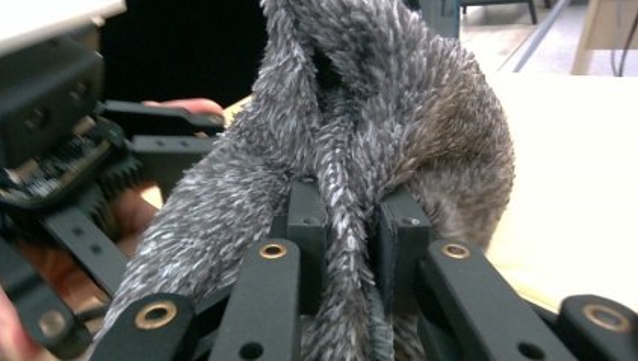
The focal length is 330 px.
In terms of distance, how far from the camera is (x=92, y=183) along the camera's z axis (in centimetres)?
13.7

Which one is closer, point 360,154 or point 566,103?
point 360,154

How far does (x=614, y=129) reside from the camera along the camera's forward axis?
31.1 centimetres

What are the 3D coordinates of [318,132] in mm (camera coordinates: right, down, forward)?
(0, -14, 94)

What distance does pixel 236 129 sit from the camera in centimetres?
11.3

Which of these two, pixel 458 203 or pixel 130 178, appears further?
pixel 130 178

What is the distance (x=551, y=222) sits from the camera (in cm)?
23.7

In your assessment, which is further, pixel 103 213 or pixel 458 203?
pixel 103 213

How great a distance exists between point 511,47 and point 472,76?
2653 millimetres

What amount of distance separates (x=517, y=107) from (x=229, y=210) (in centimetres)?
39.3

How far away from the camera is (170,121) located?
181mm

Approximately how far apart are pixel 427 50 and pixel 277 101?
0.142ft

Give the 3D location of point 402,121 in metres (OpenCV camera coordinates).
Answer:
(0.022, -0.016, 0.087)

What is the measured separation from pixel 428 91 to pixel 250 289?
0.066 metres

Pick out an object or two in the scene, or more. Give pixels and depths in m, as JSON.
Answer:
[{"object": "shaggy grey fleece cloth", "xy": [390, 112], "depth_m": 0.089}]

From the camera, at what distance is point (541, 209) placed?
24.9 cm

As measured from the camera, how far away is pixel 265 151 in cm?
10.7

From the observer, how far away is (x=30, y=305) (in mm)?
109
